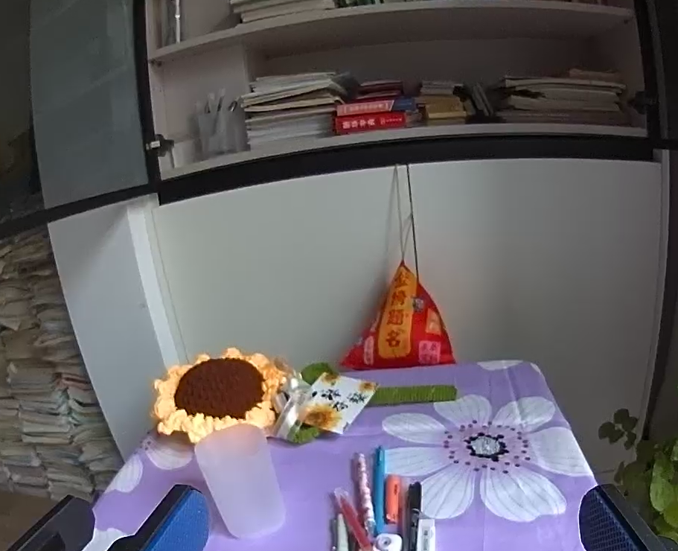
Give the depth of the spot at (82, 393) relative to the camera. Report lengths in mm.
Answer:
1104
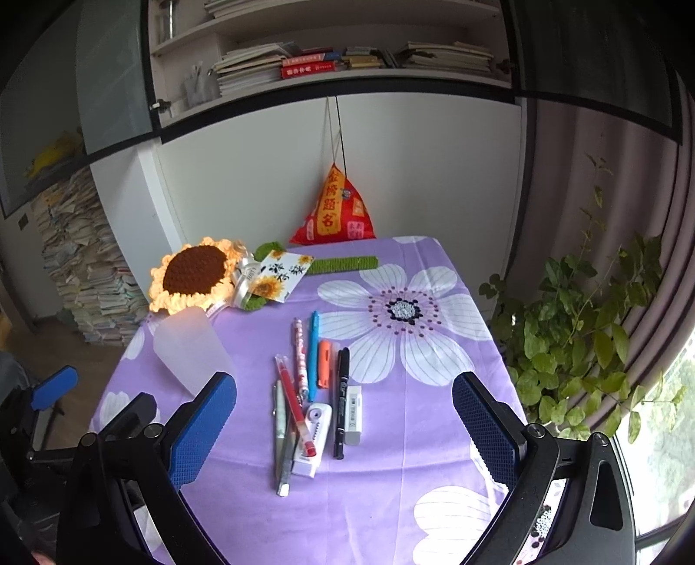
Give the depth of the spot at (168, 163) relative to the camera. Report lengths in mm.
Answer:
575
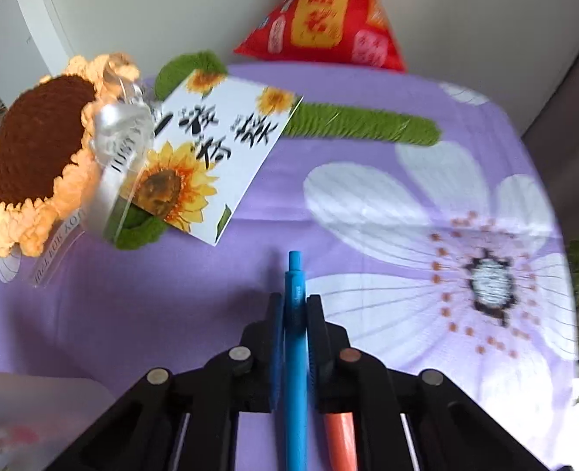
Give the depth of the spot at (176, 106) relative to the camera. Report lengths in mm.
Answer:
154
